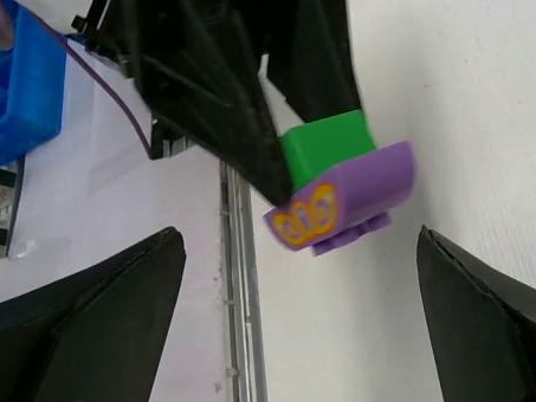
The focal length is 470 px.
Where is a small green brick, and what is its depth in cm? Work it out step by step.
Location: (317, 144)
Endpoints: (287, 163), (366, 123)
Size in the image = sqrt((366 - 287)^2 + (163 - 123)^2) = 89 px
Physical size: about 3.3 cm
Depth = focal length * physical size / size in the image = 470 * 3.3 / 89 = 17.4 cm
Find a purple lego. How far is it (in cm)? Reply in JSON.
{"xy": [344, 206], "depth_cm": 14.3}
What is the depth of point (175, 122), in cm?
18.8
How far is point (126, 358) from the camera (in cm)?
10.5
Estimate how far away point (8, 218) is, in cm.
80.0
